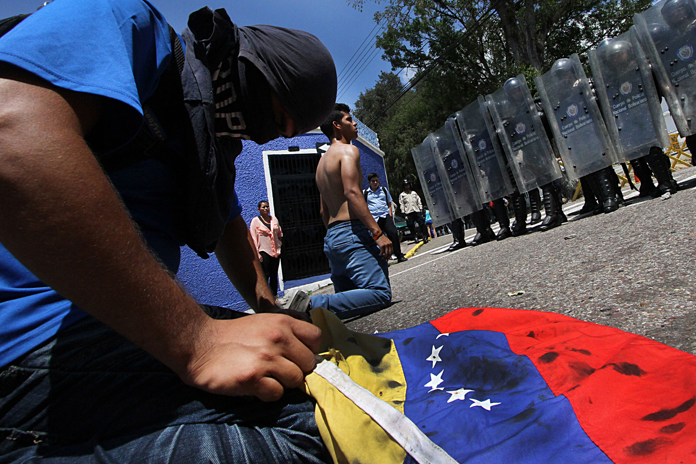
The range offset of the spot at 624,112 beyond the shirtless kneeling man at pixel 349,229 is 62.3 inches.
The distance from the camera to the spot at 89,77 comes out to 42.7 inches.
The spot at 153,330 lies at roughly 42.3 inches from the camera.
